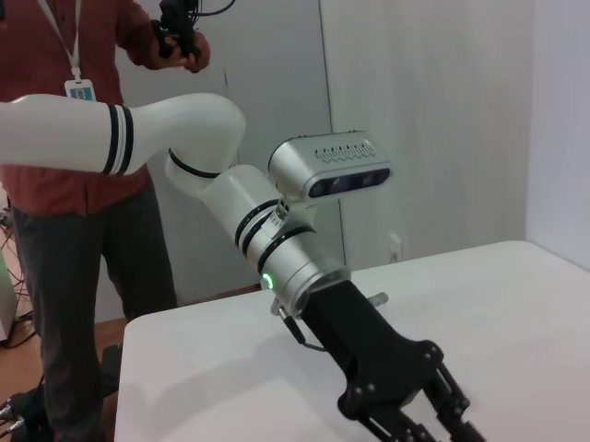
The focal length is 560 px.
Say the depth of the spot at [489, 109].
1.154m
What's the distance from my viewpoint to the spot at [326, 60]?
2.024m
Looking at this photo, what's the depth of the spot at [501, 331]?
0.612m
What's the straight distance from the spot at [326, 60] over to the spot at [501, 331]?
1.584m
